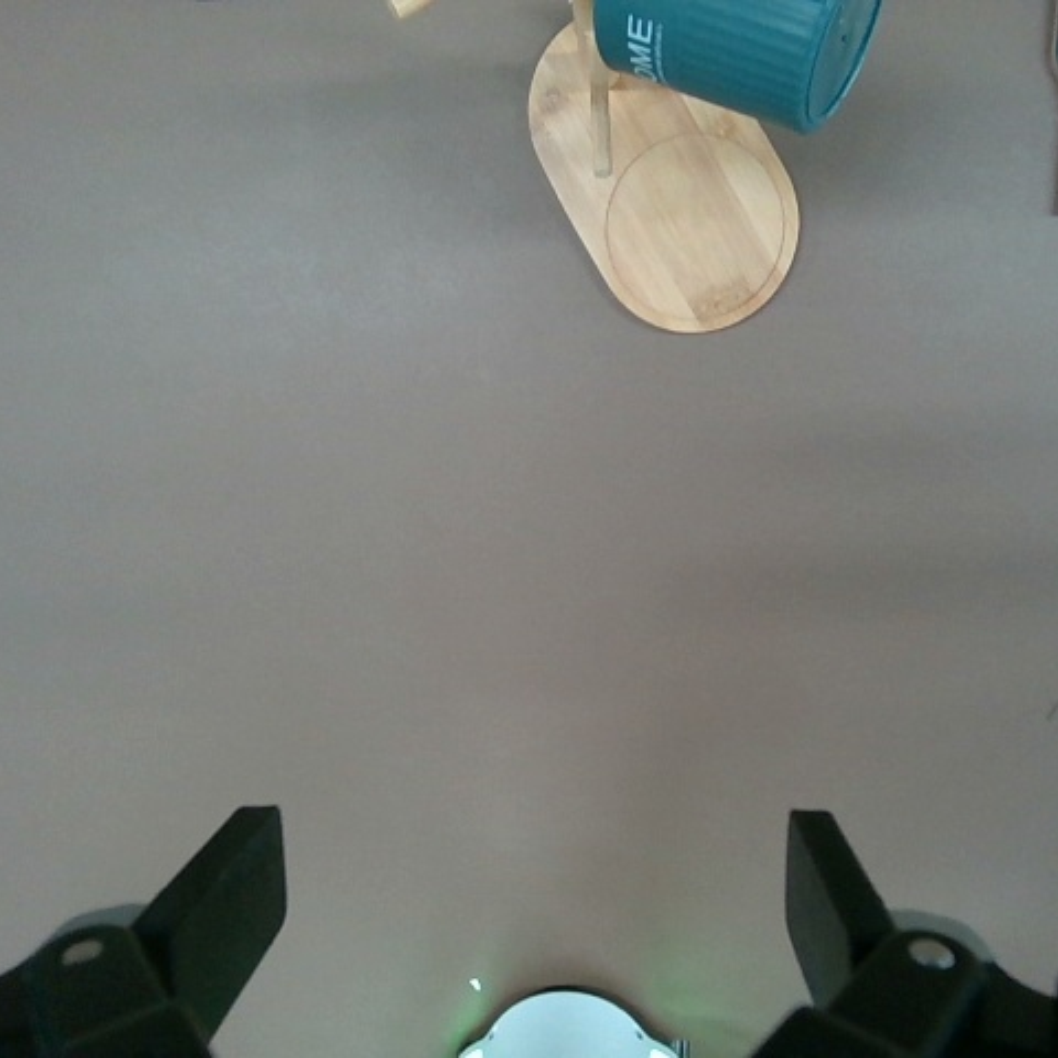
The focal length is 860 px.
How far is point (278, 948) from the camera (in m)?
0.717
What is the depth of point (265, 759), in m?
0.677
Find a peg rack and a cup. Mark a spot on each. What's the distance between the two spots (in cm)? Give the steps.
Peg rack: pixel (679, 210), depth ~ 56.8 cm
Cup: pixel (737, 58), depth ~ 33.6 cm
Difference in the image plane ~ 2.8 cm
Depth difference = 56.8 - 33.6 = 23.2 cm
Distance = sqrt(difference in the image plane**2 + depth difference**2) = sqrt(2.8**2 + 23.2**2) = 23.4 cm
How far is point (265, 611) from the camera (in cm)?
65.0
